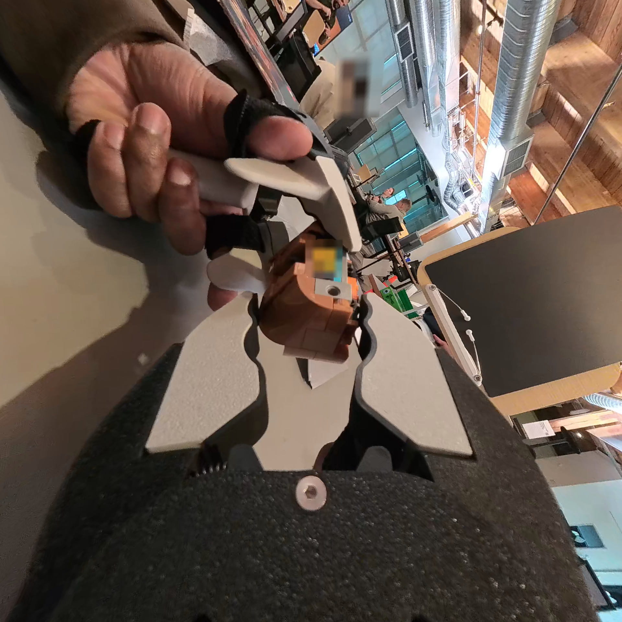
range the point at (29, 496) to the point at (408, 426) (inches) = 5
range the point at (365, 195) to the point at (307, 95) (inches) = 115
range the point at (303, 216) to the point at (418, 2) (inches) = 254
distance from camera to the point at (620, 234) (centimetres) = 52
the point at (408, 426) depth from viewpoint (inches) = 3
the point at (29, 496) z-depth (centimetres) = 10
